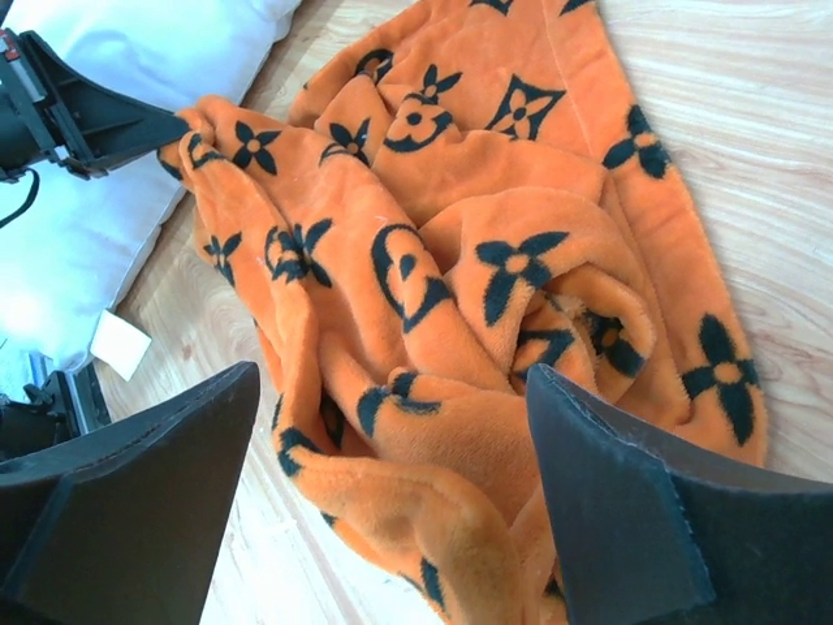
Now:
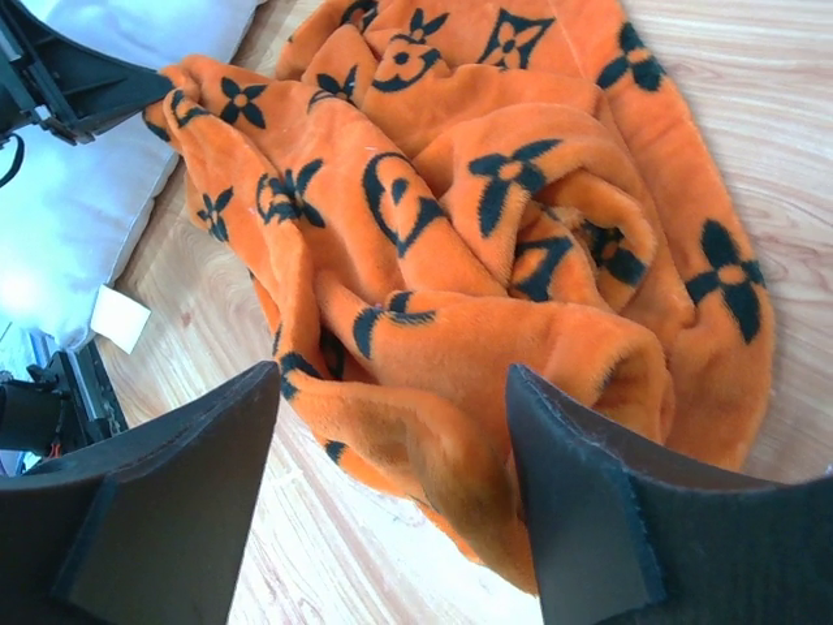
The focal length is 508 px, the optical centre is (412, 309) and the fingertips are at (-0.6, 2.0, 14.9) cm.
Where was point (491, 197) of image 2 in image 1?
[497, 288]
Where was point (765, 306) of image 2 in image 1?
[759, 408]
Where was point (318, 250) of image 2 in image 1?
[323, 311]
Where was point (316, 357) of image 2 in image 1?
[316, 429]
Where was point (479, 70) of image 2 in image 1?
[490, 138]
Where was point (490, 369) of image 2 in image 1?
[491, 465]
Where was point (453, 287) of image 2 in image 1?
[457, 373]
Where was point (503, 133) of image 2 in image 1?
[511, 218]
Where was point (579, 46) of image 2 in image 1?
[588, 122]
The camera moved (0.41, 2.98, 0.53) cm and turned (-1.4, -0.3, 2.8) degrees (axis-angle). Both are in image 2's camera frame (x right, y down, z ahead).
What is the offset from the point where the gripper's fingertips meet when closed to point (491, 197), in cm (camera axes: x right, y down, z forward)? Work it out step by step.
Same point in image 1: (497, 288)
Lens distortion: small
Corrected for the turn = (497, 288) rotated by (1.4, 0.3, -2.8) degrees = (498, 271)
Disparity in y = 271 - 197 = 74 px
Pixels from centre = 271 - 309 = -38 px
Depth = (focal length * move down - pixels from centre * move ahead) / disparity = (508 * 2.98 - (-38) * 0.53) / 74 = (1513.84 - (-20.14)) / 74 = 1533.98 / 74 = 20.7 cm
Right of the camera = (x - centre x) * depth / focal length = (491 - 412) * 20.7 / 508 = 3.2 cm
Down from the camera = (y - centre y) * depth / focal length = (197 - 309) * 20.7 / 508 = -4.6 cm
Offset = (right, down, depth) - fingertips = (3.2, -4.6, 20.7) - (-0.6, 2.0, 14.9) = (3.8, -6.6, 5.8) cm
Between the fingers? no
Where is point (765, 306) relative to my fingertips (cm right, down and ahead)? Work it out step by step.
Same point in image 1: (759, 408)
Lens distortion: small
Corrected for the turn = (759, 408) rotated by (1.4, 0.3, -2.8) degrees = (766, 378)
Disparity in y = 378 - 306 = 72 px
Pixels from centre = 378 - 309 = 69 px
Depth = (focal length * move down - pixels from centre * move ahead) / disparity = (508 * 2.98 - 69 * 0.53) / 72 = (1513.84 - 36.57) / 72 = 1477.27 / 72 = 20.5 cm
Right of the camera ~ 14.5 cm
Down from the camera ~ -0.1 cm
Offset = (right, down, depth) - fingertips = (14.5, -0.1, 20.5) - (-0.6, 2.0, 14.9) = (15.1, -2.1, 5.6) cm
Between the fingers? no
